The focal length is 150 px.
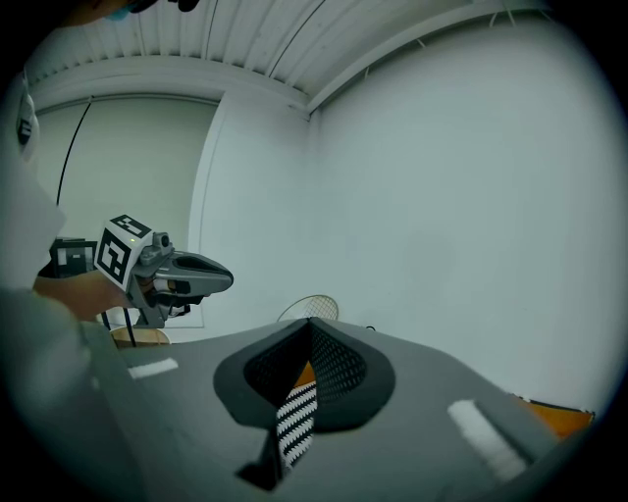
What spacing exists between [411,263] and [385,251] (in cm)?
17.9

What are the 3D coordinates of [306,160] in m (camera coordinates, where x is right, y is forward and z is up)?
(-0.082, 1.538, 1.026)

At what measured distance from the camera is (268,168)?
1.382m

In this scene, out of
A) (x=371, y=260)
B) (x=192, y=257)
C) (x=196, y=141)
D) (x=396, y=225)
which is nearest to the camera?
(x=192, y=257)

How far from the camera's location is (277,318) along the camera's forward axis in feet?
5.282

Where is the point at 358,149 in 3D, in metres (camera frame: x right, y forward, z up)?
(0.359, 1.030, 0.809)

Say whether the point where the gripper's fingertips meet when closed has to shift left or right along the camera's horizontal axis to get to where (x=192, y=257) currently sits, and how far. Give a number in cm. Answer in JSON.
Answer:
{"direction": "left", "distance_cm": 17.3}

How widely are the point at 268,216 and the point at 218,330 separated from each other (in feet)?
4.224

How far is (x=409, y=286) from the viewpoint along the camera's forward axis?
704 millimetres

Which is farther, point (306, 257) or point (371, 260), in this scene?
point (306, 257)

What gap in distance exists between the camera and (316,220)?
1.375 meters

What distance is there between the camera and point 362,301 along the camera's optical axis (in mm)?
958

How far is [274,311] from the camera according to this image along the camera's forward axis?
1.584 meters

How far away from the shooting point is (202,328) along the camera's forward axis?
45.30 inches

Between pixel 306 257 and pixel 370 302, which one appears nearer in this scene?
pixel 370 302

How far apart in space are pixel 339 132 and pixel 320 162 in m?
0.343

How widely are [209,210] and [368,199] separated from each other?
53.16 inches

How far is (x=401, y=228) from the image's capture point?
76.4 centimetres

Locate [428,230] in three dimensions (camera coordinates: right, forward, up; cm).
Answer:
(58.0, 64.0, 9.8)

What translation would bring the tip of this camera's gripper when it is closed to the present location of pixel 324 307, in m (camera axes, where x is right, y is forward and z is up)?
(0.098, 1.126, -0.442)

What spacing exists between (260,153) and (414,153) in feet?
4.500

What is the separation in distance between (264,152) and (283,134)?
0.326 meters

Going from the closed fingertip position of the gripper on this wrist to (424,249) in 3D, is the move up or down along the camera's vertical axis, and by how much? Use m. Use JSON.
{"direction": "up", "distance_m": 0.057}

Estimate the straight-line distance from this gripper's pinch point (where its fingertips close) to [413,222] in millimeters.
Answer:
836

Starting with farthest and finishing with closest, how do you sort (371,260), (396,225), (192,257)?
(371,260) > (396,225) > (192,257)

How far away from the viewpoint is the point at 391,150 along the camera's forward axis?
31.76 inches

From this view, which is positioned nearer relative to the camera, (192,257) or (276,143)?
(192,257)
